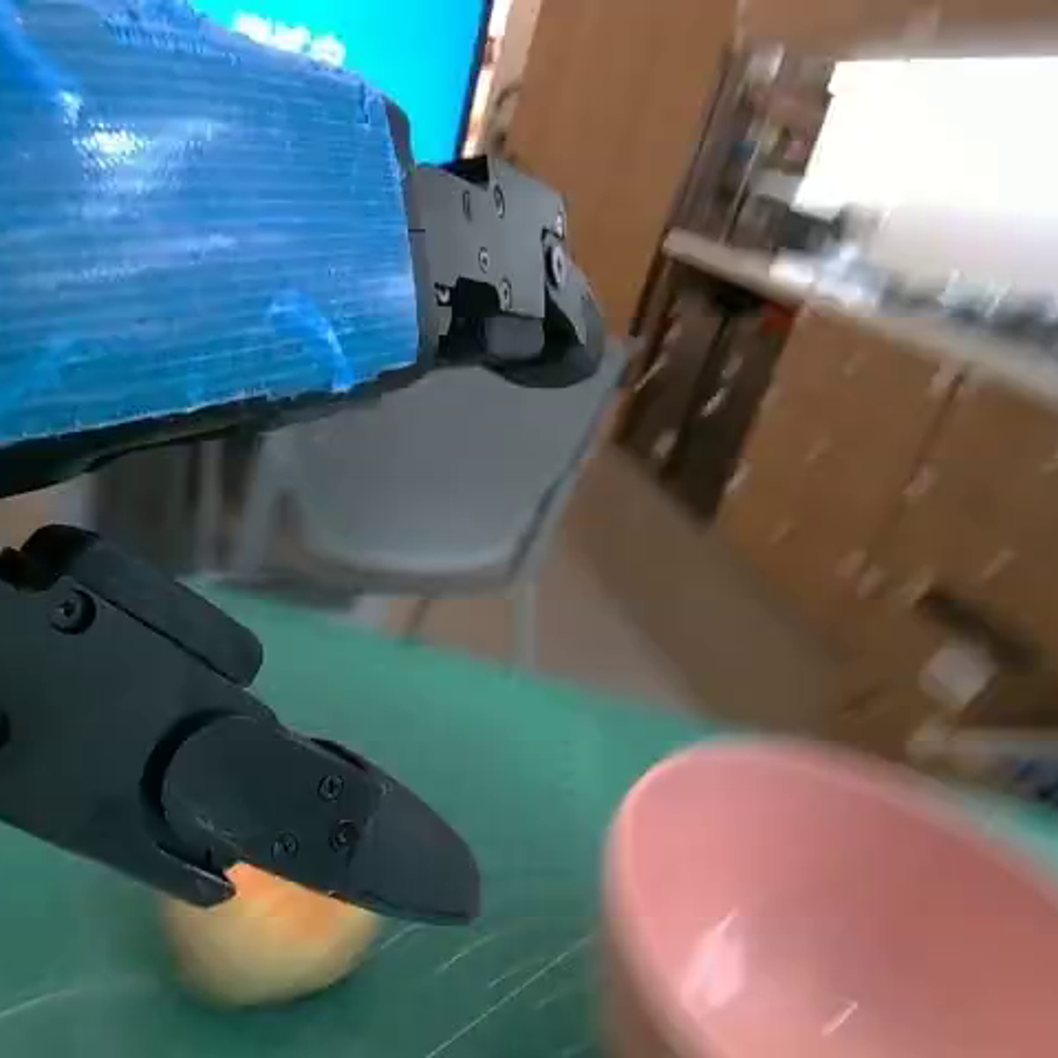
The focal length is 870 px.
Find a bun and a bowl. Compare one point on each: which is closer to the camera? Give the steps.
Bun: at (270, 937), depth ≈ 28.4 cm
Bowl: at (876, 904), depth ≈ 35.2 cm
Depths: 28.4 < 35.2
Answer: bun
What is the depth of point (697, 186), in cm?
261.4
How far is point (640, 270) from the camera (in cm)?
274.3
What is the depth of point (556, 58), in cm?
271.5
